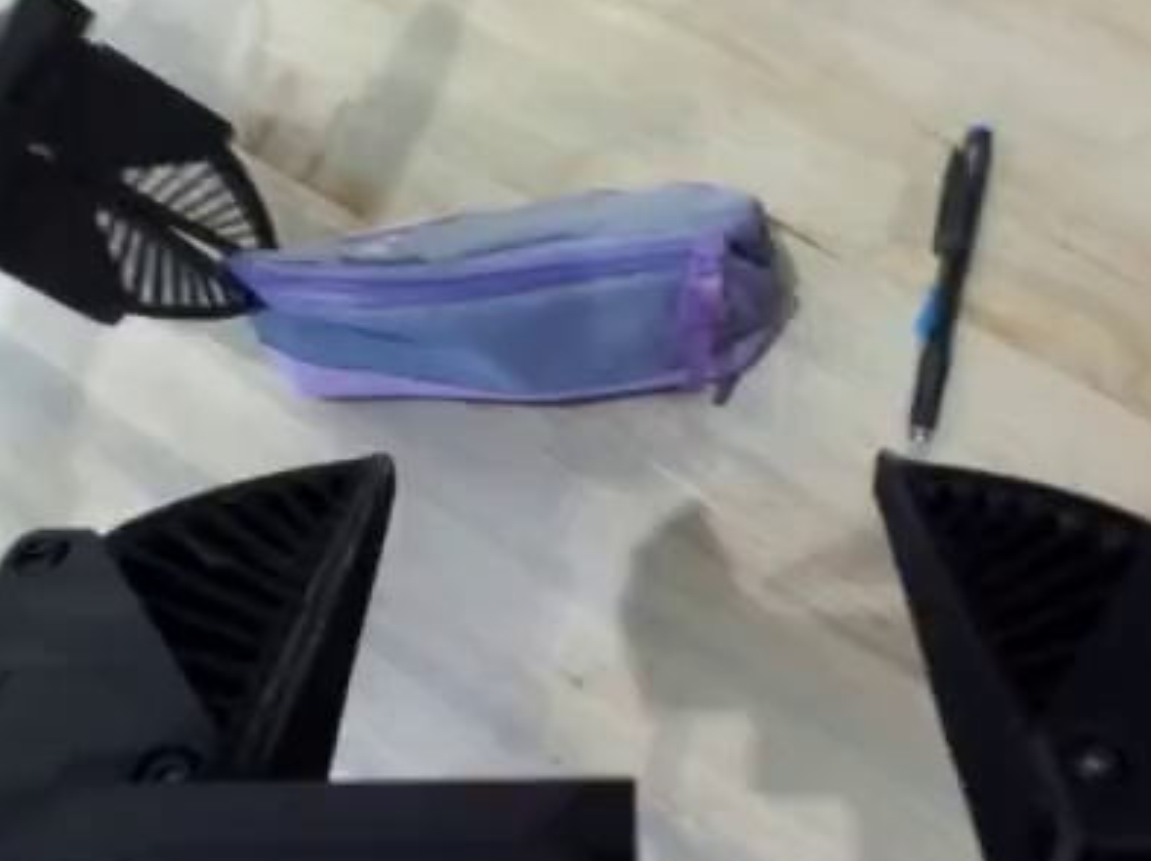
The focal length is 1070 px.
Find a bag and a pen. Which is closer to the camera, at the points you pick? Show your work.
Bag: at (590, 297), depth ≈ 38.5 cm
Pen: at (967, 168), depth ≈ 44.0 cm
Comparison: 38.5 < 44.0
Closer to the camera: bag
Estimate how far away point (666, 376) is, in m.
0.416
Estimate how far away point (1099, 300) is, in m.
0.433
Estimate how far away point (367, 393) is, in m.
0.467
